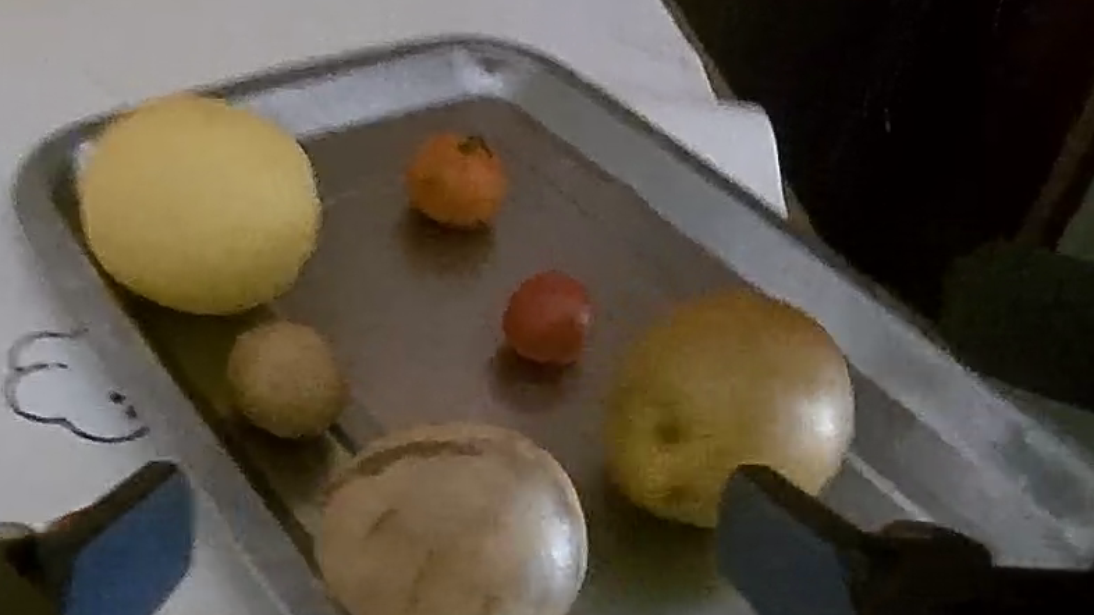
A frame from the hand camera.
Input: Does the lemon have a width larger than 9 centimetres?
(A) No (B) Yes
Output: (A) No
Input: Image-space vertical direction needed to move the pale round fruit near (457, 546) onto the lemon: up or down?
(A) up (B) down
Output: (A) up
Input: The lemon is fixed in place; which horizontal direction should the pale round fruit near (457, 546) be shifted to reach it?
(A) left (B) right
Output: (A) left
